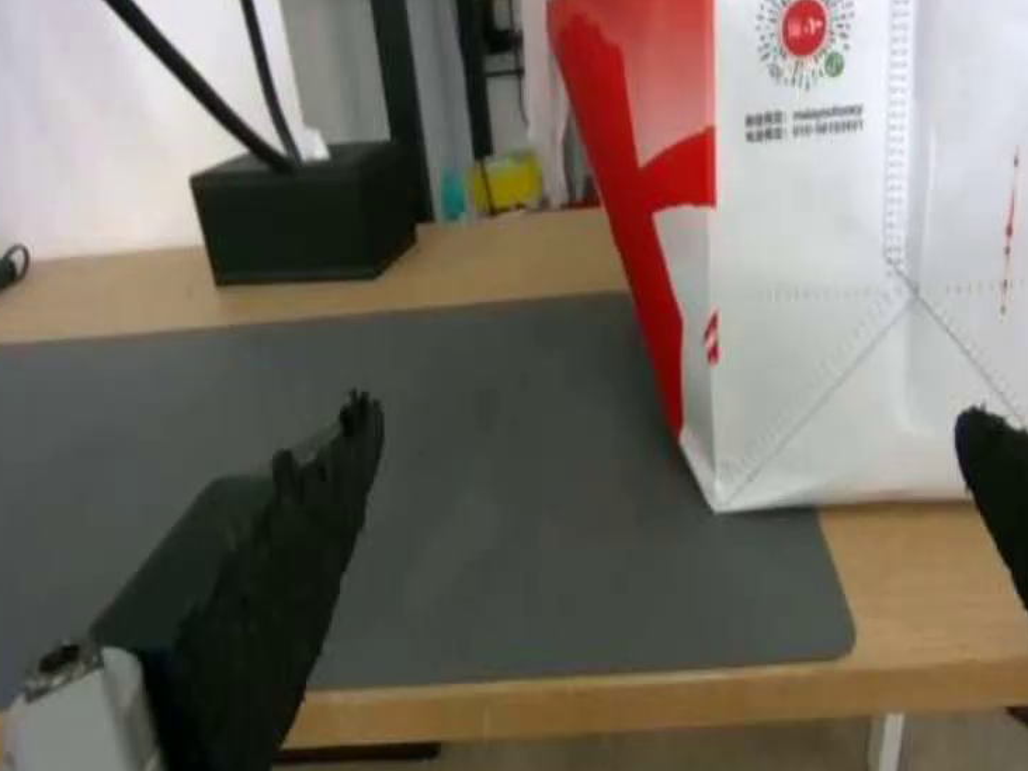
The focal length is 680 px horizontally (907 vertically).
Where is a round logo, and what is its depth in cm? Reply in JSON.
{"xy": [805, 24], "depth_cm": 32.5}
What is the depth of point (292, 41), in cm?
86.9
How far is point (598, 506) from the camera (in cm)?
43.3
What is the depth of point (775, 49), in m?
0.33
